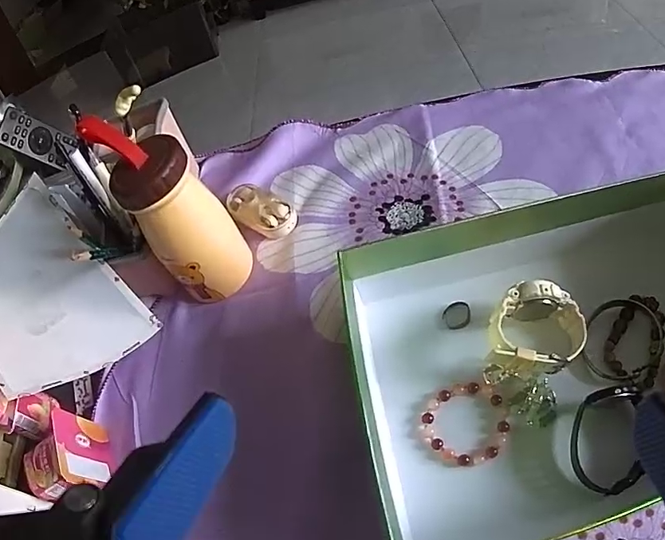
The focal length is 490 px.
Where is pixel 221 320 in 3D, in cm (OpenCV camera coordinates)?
(-9.5, 4.2, 40.8)

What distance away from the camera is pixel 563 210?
0.31 metres

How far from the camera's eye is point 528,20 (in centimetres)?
130.3

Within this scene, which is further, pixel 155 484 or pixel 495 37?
pixel 495 37

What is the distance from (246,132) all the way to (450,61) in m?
0.60

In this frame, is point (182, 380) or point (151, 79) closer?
point (182, 380)

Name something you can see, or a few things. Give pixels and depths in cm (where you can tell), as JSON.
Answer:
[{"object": "earbud case", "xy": [261, 213], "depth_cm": 44.0}, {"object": "black band", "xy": [596, 452]}, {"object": "dark ring", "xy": [457, 317]}, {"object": "brown lid", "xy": [151, 175], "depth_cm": 32.1}, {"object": "pen holder", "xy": [98, 221], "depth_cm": 40.4}, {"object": "red bead bracelet", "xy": [462, 424]}]

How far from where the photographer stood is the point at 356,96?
49.52 inches

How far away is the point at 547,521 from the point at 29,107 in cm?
251.6

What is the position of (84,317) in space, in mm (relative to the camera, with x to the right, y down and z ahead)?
(-208, 40, 370)

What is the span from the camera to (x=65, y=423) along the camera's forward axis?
336 mm

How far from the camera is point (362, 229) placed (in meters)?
0.42

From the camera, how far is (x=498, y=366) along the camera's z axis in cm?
30.7

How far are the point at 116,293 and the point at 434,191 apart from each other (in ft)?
0.96

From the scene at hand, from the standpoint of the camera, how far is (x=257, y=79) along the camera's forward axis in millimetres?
1427

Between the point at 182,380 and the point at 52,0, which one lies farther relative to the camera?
the point at 52,0

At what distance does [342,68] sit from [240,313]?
1133 millimetres

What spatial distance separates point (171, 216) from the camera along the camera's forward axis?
1.123 feet
